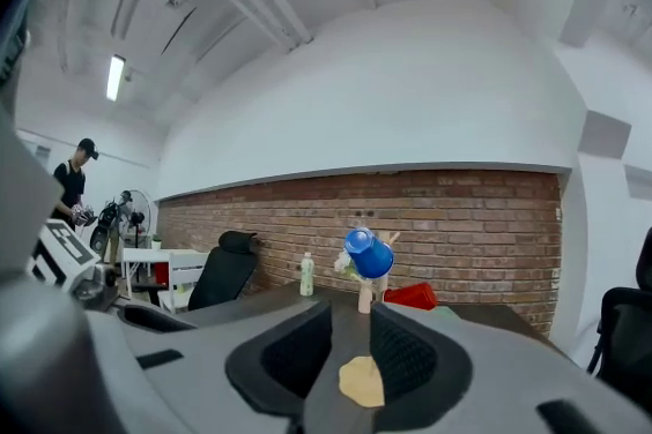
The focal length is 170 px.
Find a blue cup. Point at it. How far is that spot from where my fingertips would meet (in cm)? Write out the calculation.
Where the fingertips would meet: pixel (337, 297), depth ≈ 10.7 cm
Blue cup: pixel (372, 255), depth ≈ 26.3 cm
Forward = object depth − fingertip depth = 26.3 − 10.7 = 15.6 cm
Right of the fingertips ≈ 4.5 cm
Down from the fingertips ≈ 0.8 cm
Total distance = √(forward² + right² + down²) = √(15.6² + 4.5² + 0.8²) = 16.3 cm
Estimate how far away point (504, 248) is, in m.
0.675
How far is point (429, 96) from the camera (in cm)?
75.8
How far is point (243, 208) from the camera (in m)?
1.377
